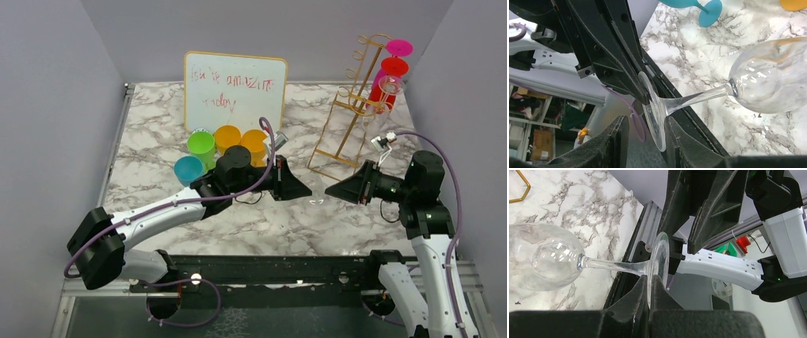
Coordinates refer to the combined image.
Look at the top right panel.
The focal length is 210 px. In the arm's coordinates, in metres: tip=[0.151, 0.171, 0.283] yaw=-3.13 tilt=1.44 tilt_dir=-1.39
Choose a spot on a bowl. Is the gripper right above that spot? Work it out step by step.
Bowl: at (779, 75)
Spot straight below the gripper: (801, 158)
Gap right in the image ~ 0.065 m, ignoring height (the point only appears left of the landing spot because of the viewpoint)
Gap up in the image ~ 0.035 m
Image right, in the arm's axes = (cos(yaw), sin(yaw)) = (cos(-3.13), sin(-3.13)) = (-1.000, -0.012)
Image up, in the arm's axes = (-sin(yaw), cos(yaw)) = (0.012, -1.000)
Move = gap right * image right + gap up * image up = 0.065 * (-1.000, -0.012) + 0.035 * (0.012, -1.000) = (-0.065, -0.036) m
New position = tip + move = (0.151, 0.171) + (-0.065, -0.036) = (0.086, 0.135) m
Length of the move = sqrt((-0.065)**2 + (-0.036)**2) = 0.074 m
Lined up (within 0.02 m)? 0.074 >= 0.02, so no
